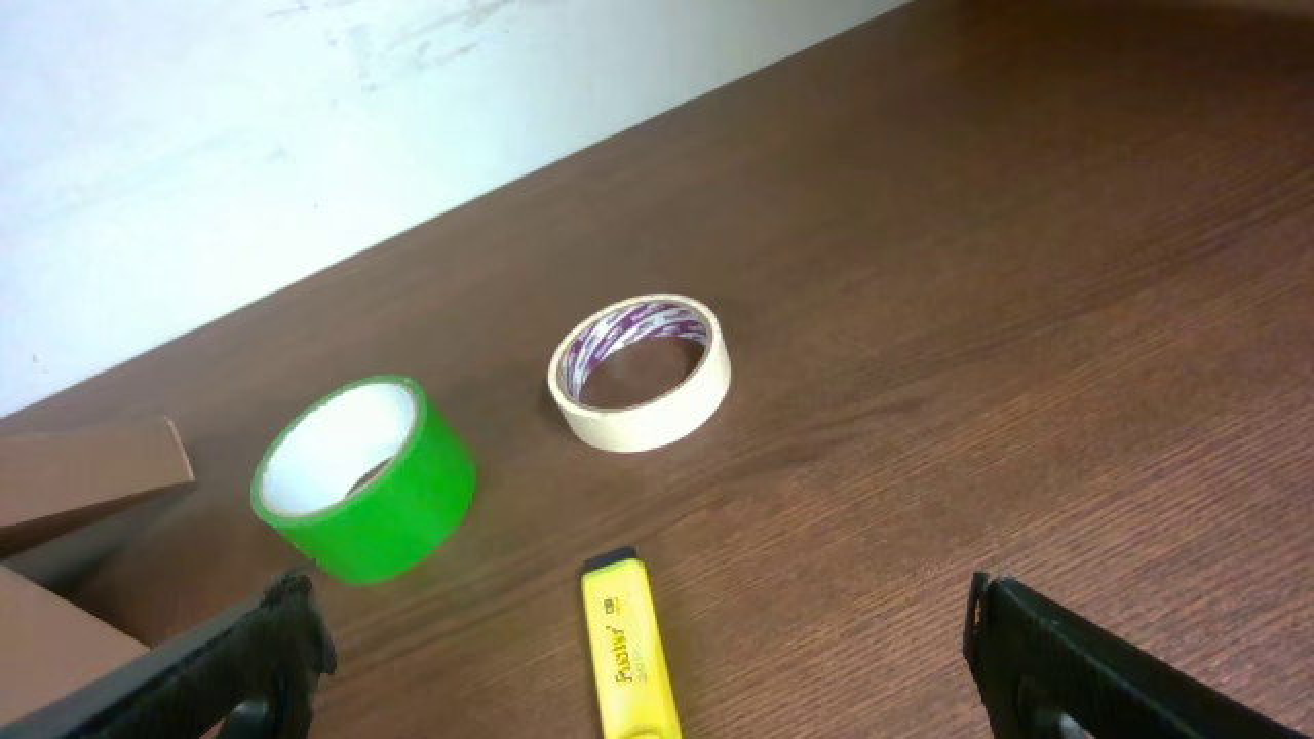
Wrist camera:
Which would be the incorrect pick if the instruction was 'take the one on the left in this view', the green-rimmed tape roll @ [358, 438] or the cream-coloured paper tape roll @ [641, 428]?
The cream-coloured paper tape roll.
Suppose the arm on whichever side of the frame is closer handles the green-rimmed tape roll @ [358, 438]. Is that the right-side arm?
No.
